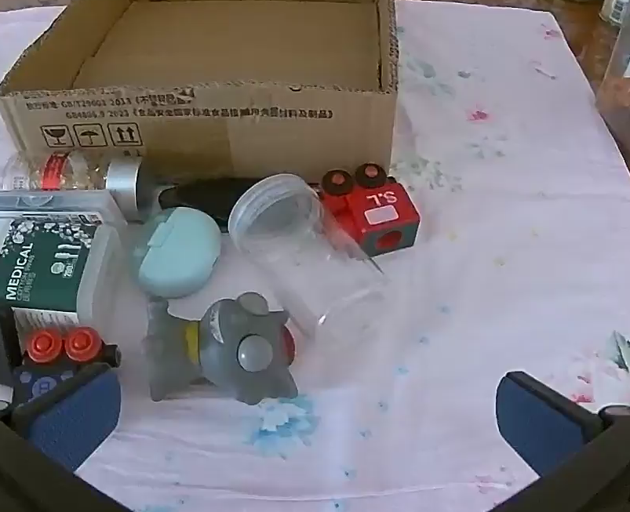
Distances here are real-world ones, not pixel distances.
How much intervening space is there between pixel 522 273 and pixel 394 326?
88 mm

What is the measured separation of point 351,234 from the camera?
32.9 centimetres

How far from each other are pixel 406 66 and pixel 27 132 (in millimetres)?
298

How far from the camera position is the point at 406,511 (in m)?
0.249

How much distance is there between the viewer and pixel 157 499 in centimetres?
25.1

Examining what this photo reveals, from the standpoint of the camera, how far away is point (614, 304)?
319mm

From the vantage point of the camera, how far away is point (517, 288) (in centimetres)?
32.6

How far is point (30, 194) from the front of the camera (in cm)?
30.1

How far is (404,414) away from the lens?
0.919 feet

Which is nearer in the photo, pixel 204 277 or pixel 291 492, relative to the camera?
pixel 291 492

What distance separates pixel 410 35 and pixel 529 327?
30.0cm

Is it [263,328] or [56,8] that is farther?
[56,8]

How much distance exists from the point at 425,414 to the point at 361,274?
0.282 feet

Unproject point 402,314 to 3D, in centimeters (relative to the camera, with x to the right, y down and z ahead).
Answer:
(4.7, 3.2, 31.6)

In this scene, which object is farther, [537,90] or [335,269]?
[537,90]

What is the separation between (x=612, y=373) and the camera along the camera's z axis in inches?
11.45

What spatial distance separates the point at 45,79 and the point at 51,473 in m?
0.381

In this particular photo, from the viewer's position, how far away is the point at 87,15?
1.402 ft

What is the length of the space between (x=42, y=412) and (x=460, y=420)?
0.735 feet

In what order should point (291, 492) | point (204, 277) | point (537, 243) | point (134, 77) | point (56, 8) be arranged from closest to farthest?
point (291, 492)
point (204, 277)
point (537, 243)
point (134, 77)
point (56, 8)

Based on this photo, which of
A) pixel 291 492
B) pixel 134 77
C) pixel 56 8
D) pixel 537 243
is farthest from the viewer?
pixel 56 8

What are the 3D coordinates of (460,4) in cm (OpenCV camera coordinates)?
(14.6, -25.0, 53.1)

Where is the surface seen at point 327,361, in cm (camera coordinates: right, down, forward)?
(0.6, 5.5, 29.8)
